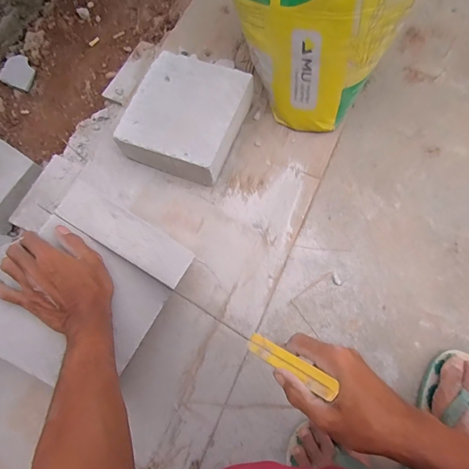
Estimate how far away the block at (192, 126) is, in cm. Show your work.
Edge pixels: (209, 63), (161, 170)
True span ≈ 20.5 cm
Apparent span = √((209 − 161)² + (170 − 63)²) = 117 px
Focal length ≈ 370 px
Distance = focal length × true span ÷ apparent span = 370 × 20.5 ÷ 117 = 64.8 cm
